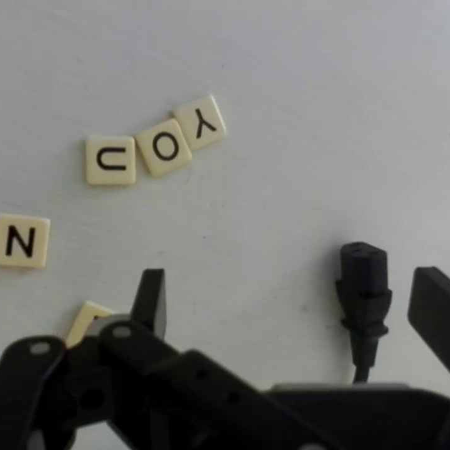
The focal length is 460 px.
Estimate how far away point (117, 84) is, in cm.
17.9
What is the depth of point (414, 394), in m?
0.095
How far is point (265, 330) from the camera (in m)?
0.216
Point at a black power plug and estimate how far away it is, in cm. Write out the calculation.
Location: (361, 286)
Edges: (358, 242), (373, 366)
Apparent size = sqrt((373 - 358)^2 + (366 - 242)^2) = 125 px
Actual size: about 6.3 cm
Distance from the camera = focal length * actual size / apparent size = 460 * 6.3 / 125 = 23.2 cm
